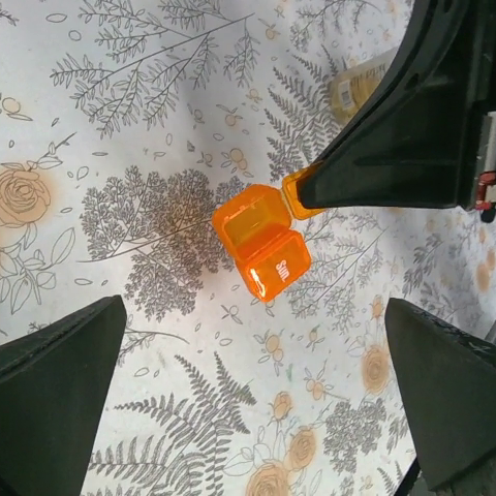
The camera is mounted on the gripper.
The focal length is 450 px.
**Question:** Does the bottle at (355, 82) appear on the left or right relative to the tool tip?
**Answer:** right

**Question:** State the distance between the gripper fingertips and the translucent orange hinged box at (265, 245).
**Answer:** approx. 9.0 cm

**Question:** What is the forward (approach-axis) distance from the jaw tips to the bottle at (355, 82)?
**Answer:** approx. 25.4 cm

